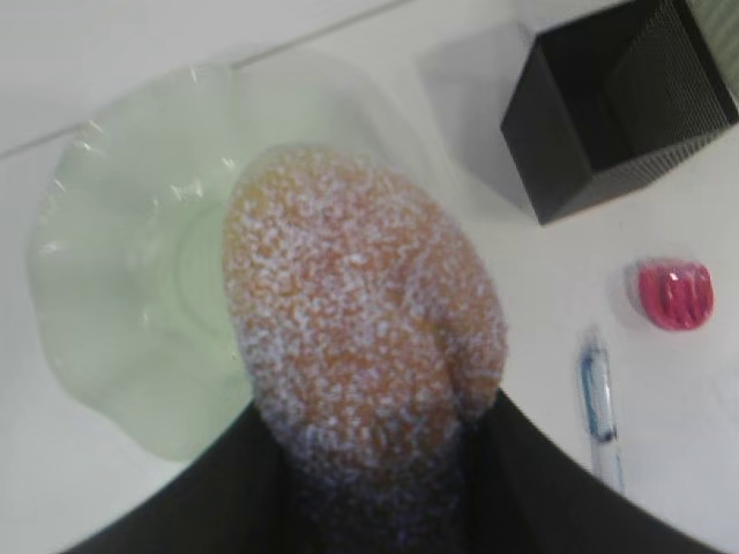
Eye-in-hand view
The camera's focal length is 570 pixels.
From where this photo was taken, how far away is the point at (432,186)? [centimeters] roughly 37.1 cm
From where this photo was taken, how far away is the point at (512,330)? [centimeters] roughly 35.4 cm
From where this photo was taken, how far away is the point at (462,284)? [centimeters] roughly 9.4 cm
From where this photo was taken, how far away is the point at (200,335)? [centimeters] roughly 36.3 cm
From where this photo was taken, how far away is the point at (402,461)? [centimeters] roughly 8.2 cm
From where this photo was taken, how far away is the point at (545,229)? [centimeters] roughly 36.3 cm
